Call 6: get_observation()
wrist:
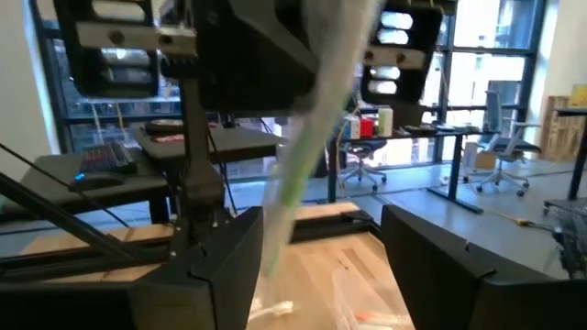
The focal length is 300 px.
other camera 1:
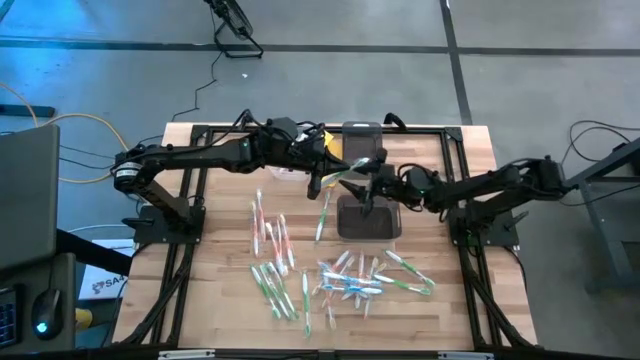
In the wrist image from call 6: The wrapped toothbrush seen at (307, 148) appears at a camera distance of 10 cm.
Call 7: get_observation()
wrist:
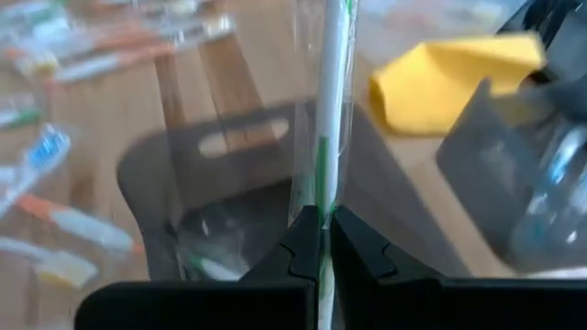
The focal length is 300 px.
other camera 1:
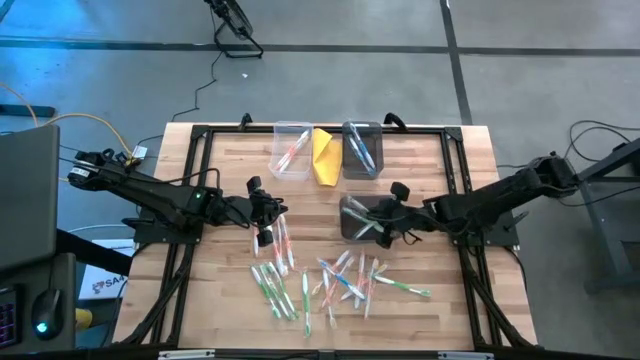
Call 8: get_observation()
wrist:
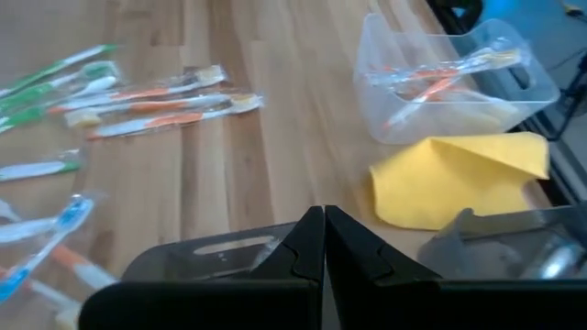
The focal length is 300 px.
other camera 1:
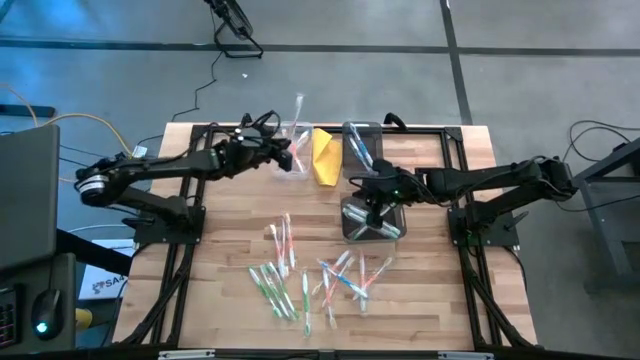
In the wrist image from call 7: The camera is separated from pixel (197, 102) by 27 cm.
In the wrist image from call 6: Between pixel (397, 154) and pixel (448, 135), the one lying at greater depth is pixel (397, 154).
